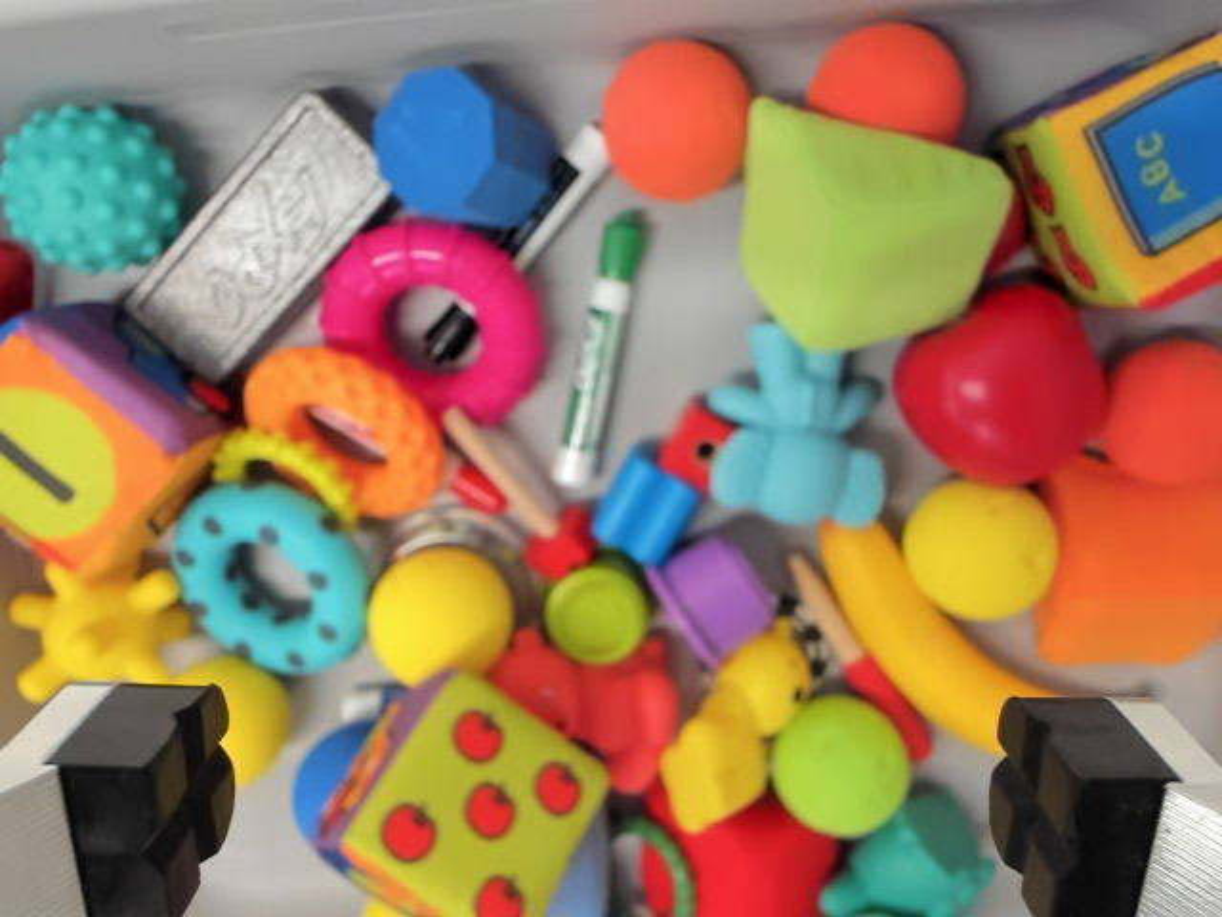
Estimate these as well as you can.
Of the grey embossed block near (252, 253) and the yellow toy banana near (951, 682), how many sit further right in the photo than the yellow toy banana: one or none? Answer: none
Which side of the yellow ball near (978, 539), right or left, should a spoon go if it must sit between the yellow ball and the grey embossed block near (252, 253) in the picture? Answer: left
